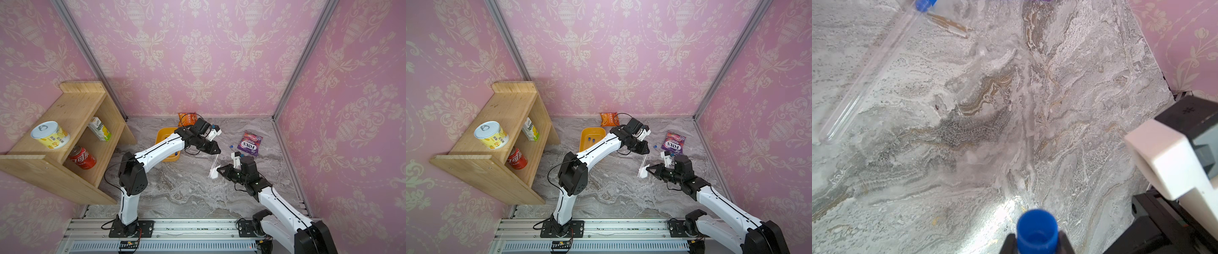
If you stretched a string from pixel x=988, y=89 straight to the like loose tube at x=877, y=66, how long would it be?
[A] 109 mm
[B] 202 mm
A
please estimate depth for the like loose tube at x=877, y=66
[A] 367 mm
[B] 129 mm
[C] 76 mm
[D] 218 mm
D
pixel x=917, y=23 or pixel x=1170, y=31 nearer to camera
[A] pixel x=917, y=23
[B] pixel x=1170, y=31
A
Range to pixel x=1003, y=41?
[A] 280 mm
[B] 1048 mm
[C] 675 mm
[D] 435 mm
A
What's the depth of pixel x=988, y=89 in this frame?
[A] 425 mm
[B] 670 mm
[C] 270 mm
C
depth from camera for pixel x=845, y=80
[A] 56 mm
[B] 211 mm
[C] 108 mm
[D] 409 mm
B
